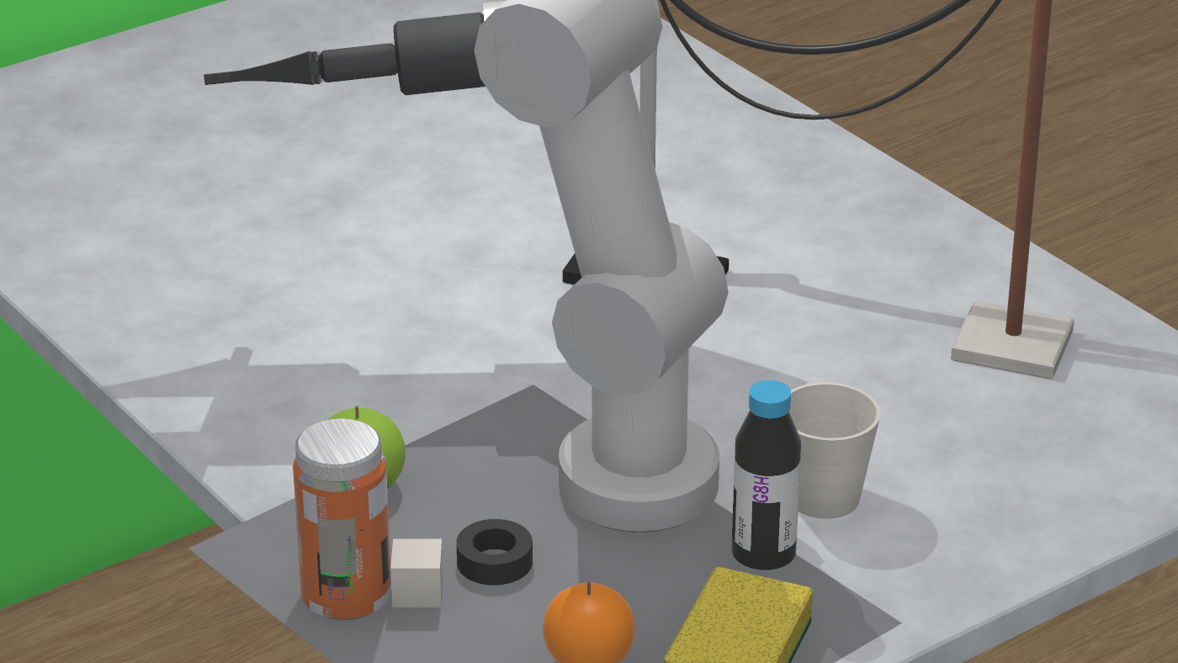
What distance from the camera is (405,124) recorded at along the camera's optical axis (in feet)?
9.147

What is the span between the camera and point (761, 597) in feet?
7.002

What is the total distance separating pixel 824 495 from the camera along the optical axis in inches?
88.65

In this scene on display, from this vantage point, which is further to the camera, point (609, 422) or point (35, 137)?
point (35, 137)

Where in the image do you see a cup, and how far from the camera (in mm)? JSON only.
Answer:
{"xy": [833, 446], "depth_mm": 2218}

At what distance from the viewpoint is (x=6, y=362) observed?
3.040 meters

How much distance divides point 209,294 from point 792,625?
0.672 meters

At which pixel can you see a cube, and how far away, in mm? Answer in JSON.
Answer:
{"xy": [416, 573], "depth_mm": 2158}

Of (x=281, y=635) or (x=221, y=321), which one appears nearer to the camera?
(x=221, y=321)

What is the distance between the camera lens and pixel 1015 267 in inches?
95.32

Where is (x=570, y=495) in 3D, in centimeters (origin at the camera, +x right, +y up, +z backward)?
(-1.4, -12.3, -226.4)

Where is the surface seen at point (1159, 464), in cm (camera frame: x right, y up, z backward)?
(44.1, -10.2, -232.8)

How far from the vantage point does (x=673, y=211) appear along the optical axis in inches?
104.46

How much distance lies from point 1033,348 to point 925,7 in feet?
6.569

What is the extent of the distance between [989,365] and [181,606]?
43.04 inches

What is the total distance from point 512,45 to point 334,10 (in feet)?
3.040

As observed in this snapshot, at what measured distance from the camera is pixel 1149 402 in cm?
240.0

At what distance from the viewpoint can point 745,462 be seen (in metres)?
2.169

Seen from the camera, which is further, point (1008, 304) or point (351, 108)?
point (351, 108)
